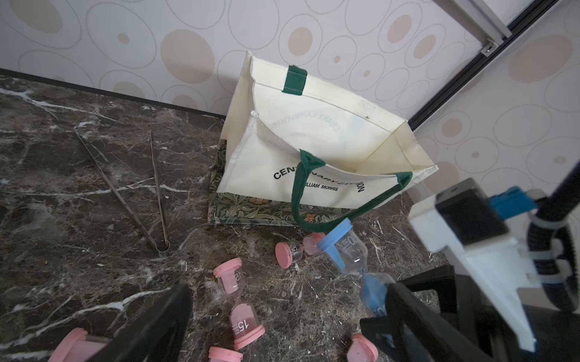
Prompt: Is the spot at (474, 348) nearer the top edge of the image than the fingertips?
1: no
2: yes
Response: 1

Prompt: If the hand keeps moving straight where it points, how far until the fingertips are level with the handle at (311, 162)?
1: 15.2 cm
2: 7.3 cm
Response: 1

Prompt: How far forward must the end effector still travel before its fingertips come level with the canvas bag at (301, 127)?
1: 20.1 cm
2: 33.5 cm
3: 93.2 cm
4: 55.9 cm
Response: 2

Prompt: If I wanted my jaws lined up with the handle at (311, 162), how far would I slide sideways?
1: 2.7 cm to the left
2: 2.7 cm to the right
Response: 2

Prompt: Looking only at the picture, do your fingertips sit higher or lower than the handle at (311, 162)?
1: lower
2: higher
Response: 1

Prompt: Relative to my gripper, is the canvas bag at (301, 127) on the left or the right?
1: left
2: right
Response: 2

